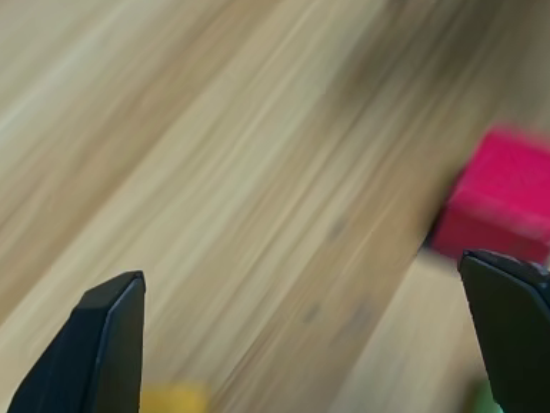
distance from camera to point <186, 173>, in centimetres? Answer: Looks like 27 centimetres.
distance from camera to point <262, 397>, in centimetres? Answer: Looks like 21 centimetres.
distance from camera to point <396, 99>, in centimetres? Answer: Looks like 30 centimetres.
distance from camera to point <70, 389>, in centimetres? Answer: Looks like 8 centimetres.
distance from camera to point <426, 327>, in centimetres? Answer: Looks like 22 centimetres.
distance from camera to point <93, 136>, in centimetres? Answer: Looks like 29 centimetres.
